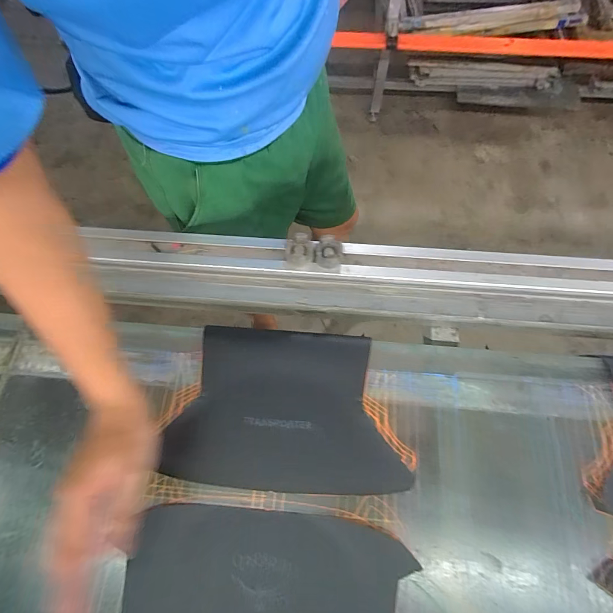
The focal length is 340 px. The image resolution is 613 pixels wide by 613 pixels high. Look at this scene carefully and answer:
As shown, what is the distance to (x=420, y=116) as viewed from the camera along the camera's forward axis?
5.249 feet

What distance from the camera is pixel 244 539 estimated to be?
35.7 cm

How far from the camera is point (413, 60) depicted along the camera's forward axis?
134.4 centimetres

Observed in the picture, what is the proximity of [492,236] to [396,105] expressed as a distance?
76.0 cm

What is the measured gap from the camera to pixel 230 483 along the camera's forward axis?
0.380 metres

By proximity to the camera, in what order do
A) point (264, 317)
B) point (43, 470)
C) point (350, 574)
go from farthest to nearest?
1. point (264, 317)
2. point (43, 470)
3. point (350, 574)

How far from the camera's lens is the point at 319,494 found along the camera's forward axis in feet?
1.220

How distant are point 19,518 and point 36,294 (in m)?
0.269

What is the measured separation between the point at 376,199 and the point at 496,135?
24.00 inches

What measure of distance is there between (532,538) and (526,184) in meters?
1.481

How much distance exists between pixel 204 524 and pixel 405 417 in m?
0.256

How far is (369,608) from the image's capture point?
33.0 centimetres

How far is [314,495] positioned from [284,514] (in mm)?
38

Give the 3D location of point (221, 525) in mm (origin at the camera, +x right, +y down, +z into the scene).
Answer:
(-93, 239, 362)

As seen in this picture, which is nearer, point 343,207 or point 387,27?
point 343,207

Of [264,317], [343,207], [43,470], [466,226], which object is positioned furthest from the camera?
[466,226]

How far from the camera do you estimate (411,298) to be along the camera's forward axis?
46.3cm

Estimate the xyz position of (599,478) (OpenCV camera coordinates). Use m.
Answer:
(0.324, 0.191, 0.369)

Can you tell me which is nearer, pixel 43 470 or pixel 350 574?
pixel 350 574

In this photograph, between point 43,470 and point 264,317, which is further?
point 264,317

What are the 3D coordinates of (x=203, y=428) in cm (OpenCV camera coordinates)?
(-12.5, 14.8, 40.4)

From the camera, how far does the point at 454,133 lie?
1.545 metres

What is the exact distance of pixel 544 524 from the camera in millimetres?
354
